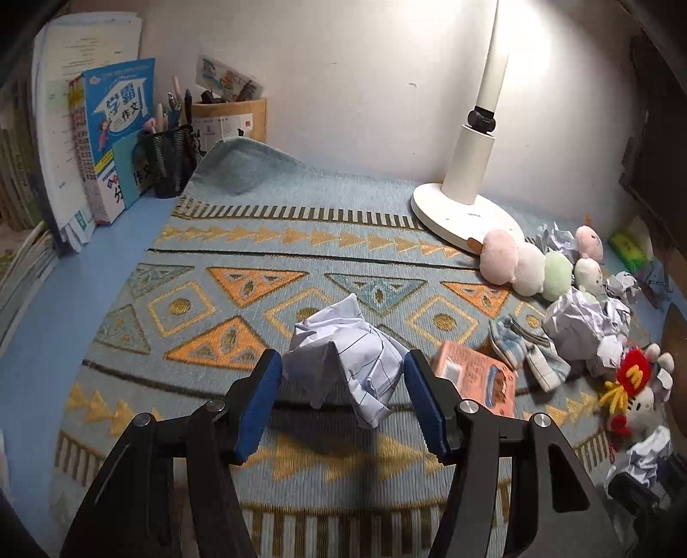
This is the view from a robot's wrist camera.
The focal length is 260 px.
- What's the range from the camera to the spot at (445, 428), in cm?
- about 6.5 centimeters
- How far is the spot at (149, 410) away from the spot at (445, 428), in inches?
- about 6.1 inches
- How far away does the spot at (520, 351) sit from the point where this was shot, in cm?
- about 14.4 centimeters
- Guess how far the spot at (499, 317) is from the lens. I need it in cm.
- about 19.5 centimeters
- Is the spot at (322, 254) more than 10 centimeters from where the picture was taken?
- yes
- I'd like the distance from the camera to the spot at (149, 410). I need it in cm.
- about 11.3 centimeters
